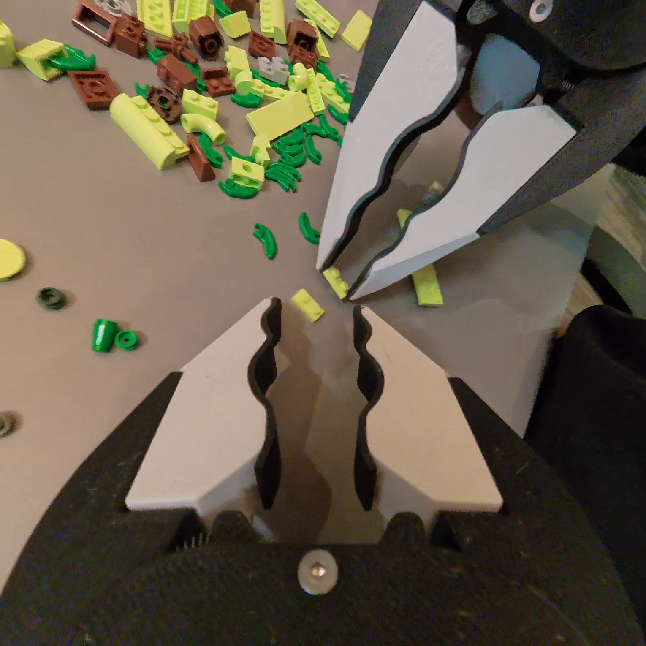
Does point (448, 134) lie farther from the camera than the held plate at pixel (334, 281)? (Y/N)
Y.

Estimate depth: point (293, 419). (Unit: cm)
Looks like 14.9 cm.

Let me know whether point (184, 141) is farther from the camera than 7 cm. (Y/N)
Y.

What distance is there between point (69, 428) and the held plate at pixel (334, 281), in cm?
They're about 12.2 cm apart.

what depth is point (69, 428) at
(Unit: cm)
11.3 cm or so.

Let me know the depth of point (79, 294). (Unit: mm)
Depth: 129 mm.

